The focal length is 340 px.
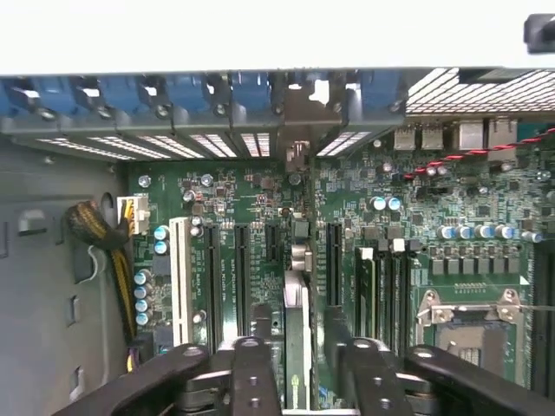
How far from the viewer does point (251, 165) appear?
0.23 metres

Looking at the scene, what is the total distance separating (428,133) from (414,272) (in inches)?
3.65

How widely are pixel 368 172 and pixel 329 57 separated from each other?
0.16 metres

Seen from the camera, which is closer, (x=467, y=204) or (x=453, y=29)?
(x=453, y=29)

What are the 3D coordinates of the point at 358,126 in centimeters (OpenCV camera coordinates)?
(3.0, -3.1, 12.4)

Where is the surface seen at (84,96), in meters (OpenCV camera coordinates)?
(-0.064, -0.038, 0.112)

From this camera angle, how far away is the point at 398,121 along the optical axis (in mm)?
120

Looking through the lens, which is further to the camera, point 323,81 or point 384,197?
point 384,197

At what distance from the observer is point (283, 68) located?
0.08 metres

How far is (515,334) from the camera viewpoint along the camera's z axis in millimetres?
236

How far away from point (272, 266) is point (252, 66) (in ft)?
0.55

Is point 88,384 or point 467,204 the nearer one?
point 88,384

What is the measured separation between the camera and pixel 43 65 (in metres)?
0.08

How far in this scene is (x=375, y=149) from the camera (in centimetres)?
22.8

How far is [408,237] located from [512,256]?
0.07m

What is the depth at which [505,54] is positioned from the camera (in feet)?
0.26

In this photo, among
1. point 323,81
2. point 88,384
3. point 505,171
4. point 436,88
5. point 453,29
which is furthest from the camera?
point 505,171

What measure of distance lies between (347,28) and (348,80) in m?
0.04

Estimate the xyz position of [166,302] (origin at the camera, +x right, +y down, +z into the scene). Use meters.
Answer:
(-0.075, 0.061, 0.230)

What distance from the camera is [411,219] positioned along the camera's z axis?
0.758ft

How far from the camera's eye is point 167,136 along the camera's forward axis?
0.442 ft

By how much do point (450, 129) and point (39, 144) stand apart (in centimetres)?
21.8

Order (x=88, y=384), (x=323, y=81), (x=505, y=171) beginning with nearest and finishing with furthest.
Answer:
(x=323, y=81)
(x=88, y=384)
(x=505, y=171)
